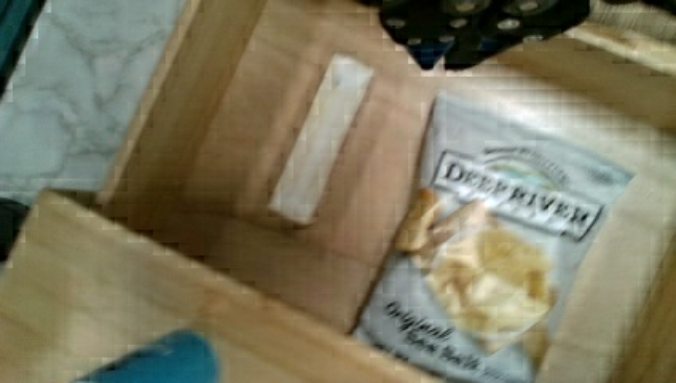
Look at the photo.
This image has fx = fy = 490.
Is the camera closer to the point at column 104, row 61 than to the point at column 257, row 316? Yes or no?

no

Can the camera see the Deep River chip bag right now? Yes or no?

yes

